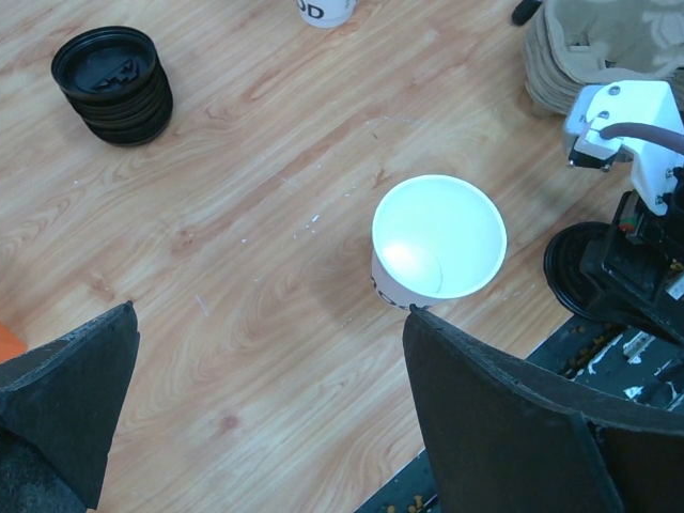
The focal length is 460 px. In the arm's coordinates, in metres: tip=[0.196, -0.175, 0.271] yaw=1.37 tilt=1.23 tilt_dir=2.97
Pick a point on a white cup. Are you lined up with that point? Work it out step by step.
White cup: at (440, 239)
Going straight down, the gripper lands at: (295, 382)
Offset right in the image ≈ 0.123 m
Offset up in the image ≈ 0.111 m
Image right, in the arm's axes = (cos(yaw), sin(yaw)) = (cos(1.37), sin(1.37)) = (0.199, 0.980)
Image up, in the arm's axes = (-sin(yaw), cos(yaw)) = (-0.980, 0.199)
Move = offset right * image right + offset up * image up = 0.123 * (0.199, 0.980) + 0.111 * (-0.980, 0.199) = (-0.084, 0.143) m
New position = tip + move = (0.196, -0.175) + (-0.084, 0.143) = (0.112, -0.032) m
Distance to move = sqrt((-0.084)^2 + 0.143^2) = 0.166 m
Lined up (within 0.02 m)? 0.166 >= 0.02, so no
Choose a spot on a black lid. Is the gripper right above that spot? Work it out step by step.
Black lid: at (104, 63)
Going straight down, the gripper lands at: (295, 382)
Offset right in the image ≈ -0.171 m
Offset up in the image ≈ 0.278 m
Image right, in the arm's axes = (cos(yaw), sin(yaw)) = (cos(1.37), sin(1.37)) = (0.199, 0.980)
Image up, in the arm's axes = (-sin(yaw), cos(yaw)) = (-0.980, 0.199)
Move = offset right * image right + offset up * image up = -0.171 * (0.199, 0.980) + 0.278 * (-0.980, 0.199) = (-0.306, -0.112) m
New position = tip + move = (0.196, -0.175) + (-0.306, -0.112) = (-0.110, -0.287) m
Distance to move = sqrt((-0.306)^2 + (-0.112)^2) = 0.326 m
Lined up (within 0.02 m)? 0.326 >= 0.02, so no
